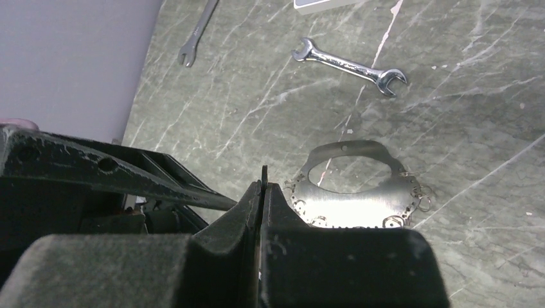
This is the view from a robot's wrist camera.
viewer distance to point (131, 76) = 65 centimetres.
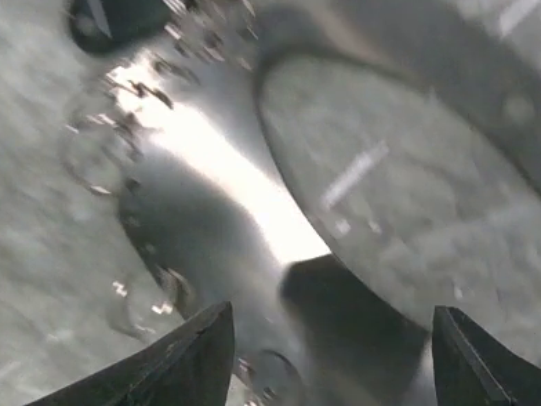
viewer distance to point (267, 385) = 18 centimetres.
